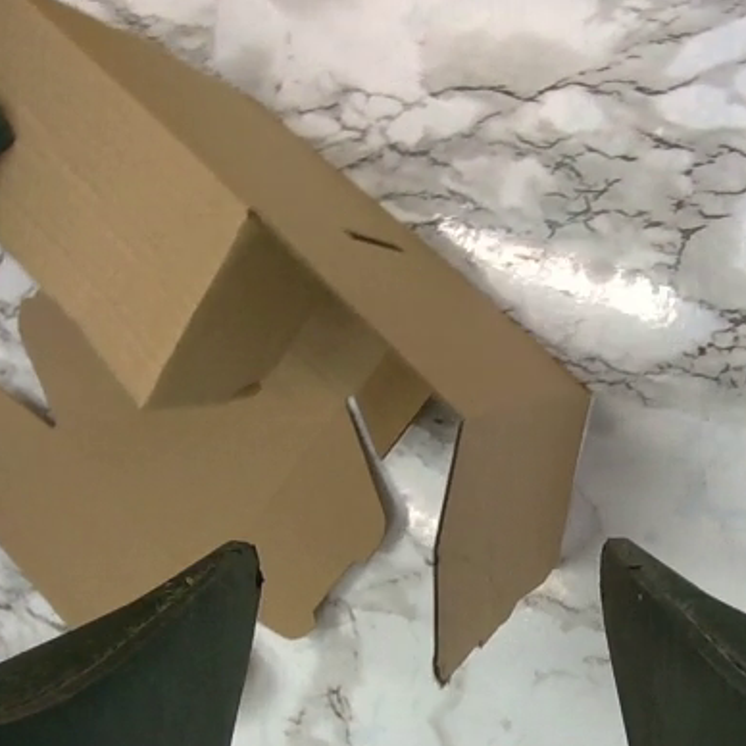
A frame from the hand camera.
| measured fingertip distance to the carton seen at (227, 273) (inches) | 3.1 |
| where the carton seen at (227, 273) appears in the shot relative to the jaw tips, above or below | above |
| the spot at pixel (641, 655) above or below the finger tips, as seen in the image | below |
